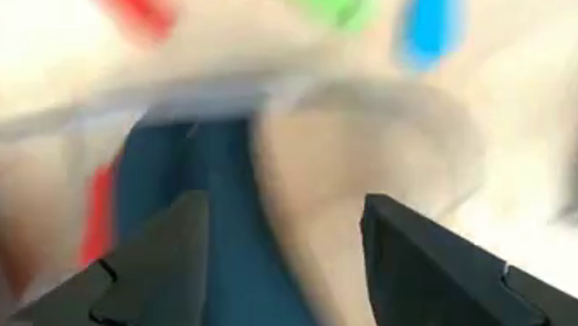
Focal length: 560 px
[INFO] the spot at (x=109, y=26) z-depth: 25 cm
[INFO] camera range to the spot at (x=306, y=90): 27 cm
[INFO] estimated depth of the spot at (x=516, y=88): 28 cm
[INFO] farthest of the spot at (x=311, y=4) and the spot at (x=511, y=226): The spot at (x=511, y=226)
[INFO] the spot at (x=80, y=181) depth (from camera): 28 cm
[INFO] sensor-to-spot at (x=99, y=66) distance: 26 cm
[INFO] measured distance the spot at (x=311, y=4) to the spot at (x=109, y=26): 9 cm
